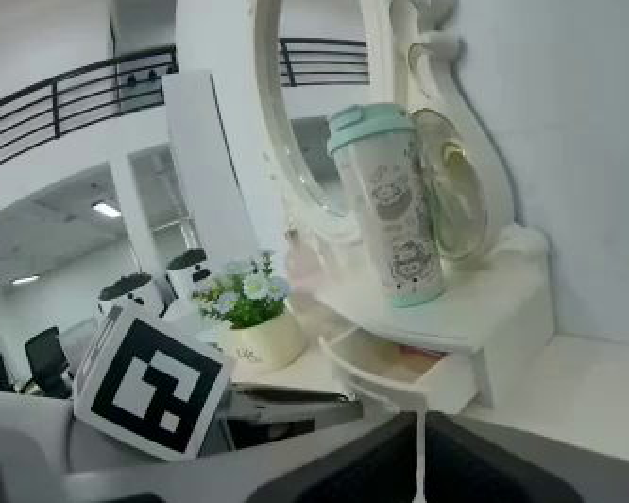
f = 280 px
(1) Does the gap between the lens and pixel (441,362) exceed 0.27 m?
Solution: Nope.
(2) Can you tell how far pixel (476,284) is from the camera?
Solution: The depth is 0.244 m.
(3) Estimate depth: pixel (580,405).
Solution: It's roughly 0.140 m from the lens.
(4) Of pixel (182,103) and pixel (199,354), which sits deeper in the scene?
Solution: That's pixel (182,103).
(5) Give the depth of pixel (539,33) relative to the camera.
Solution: Estimated at 0.170 m.
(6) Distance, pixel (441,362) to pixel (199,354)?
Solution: Roughly 0.159 m in a straight line.
